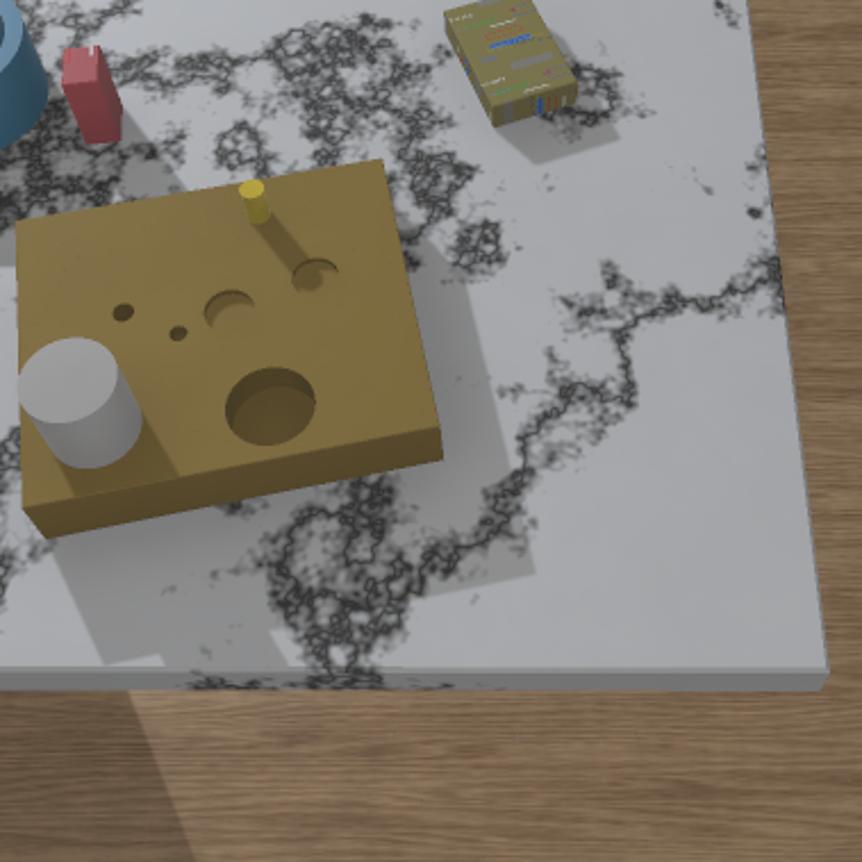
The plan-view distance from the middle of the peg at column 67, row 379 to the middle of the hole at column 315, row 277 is 13 centimeters.
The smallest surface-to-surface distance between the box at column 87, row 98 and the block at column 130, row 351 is 7 centimeters.
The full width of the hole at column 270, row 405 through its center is 4 centimeters.
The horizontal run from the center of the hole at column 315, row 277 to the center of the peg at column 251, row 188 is 5 centimeters.
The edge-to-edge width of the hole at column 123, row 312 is 1 centimeter.
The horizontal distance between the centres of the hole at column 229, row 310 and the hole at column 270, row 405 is 6 centimeters.
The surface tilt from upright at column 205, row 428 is 90 deg.
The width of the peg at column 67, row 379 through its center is 4 centimeters.
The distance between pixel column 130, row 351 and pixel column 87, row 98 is 17 centimeters.
